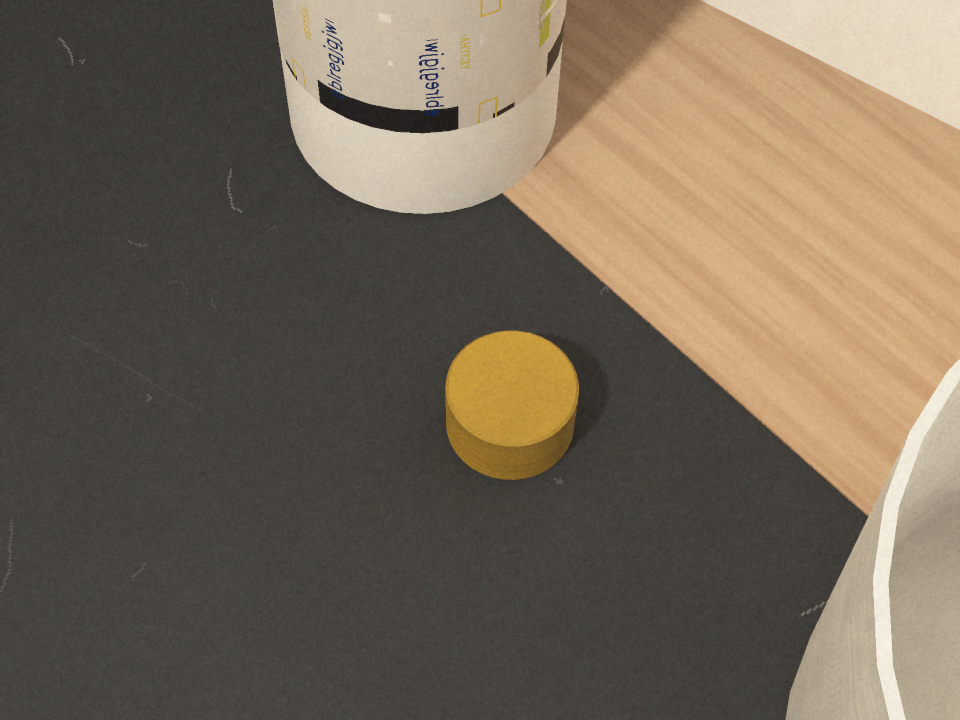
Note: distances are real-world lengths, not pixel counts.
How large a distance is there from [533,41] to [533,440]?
0.114 meters

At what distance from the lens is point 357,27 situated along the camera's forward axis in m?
0.412

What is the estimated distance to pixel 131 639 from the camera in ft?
1.341

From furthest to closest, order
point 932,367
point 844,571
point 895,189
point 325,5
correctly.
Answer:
point 895,189
point 932,367
point 325,5
point 844,571

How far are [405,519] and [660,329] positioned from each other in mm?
98

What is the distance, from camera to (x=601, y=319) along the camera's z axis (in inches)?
18.21

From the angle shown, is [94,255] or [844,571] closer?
[844,571]

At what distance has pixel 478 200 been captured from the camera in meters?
0.481

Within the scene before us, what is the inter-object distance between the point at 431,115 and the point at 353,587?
136 mm

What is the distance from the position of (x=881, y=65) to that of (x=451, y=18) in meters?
0.169

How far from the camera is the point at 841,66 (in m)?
0.512

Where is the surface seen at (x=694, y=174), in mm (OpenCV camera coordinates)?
(69, -60, 490)

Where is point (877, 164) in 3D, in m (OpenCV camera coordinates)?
(0.129, -0.063, 0.493)

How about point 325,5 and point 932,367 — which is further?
point 932,367

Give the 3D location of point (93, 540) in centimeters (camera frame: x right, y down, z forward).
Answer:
(-10.7, 5.0, 42.3)

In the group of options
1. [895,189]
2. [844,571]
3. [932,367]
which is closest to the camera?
[844,571]

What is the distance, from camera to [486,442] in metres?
0.417

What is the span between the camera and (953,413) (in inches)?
13.55

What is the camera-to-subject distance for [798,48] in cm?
51.8

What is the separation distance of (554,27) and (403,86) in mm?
50

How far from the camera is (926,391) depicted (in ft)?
1.477

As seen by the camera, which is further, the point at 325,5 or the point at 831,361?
the point at 831,361

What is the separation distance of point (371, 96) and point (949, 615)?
0.705ft
